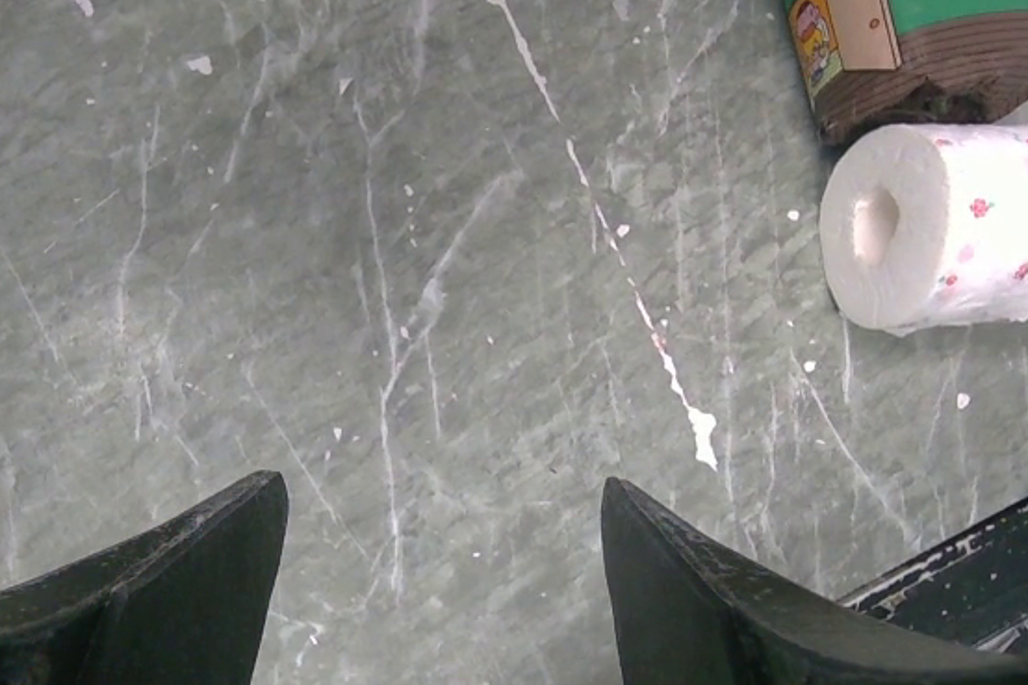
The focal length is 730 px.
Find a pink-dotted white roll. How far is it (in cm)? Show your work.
Location: (941, 218)
Endpoints: (943, 127), (943, 323)
Apparent span = 323 - 127 = 196 px
Actual span: about 10.2 cm
Depth = focal length * actual span / apparent span = 730 * 10.2 / 196 = 38.0 cm
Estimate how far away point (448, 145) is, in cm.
42.4
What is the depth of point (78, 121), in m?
0.396
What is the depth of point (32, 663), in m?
0.068
